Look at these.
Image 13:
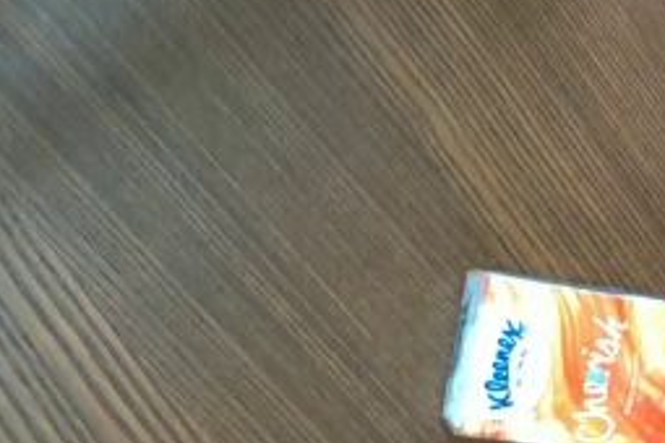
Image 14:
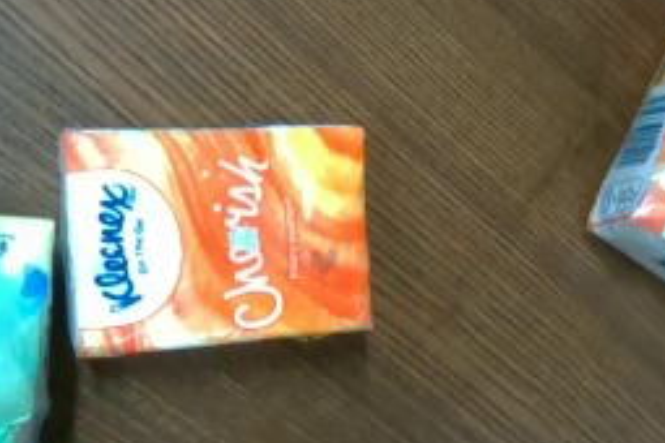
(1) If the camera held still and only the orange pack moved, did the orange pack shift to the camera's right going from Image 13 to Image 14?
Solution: no
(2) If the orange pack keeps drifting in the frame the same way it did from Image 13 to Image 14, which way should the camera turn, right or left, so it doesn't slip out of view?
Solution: left
